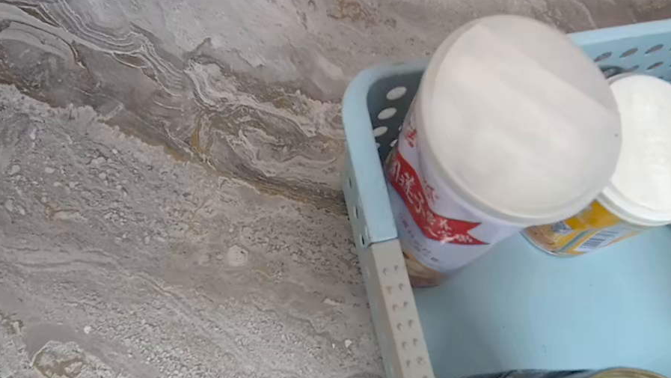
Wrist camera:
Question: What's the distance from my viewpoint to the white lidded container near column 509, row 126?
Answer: 153 mm from the camera.

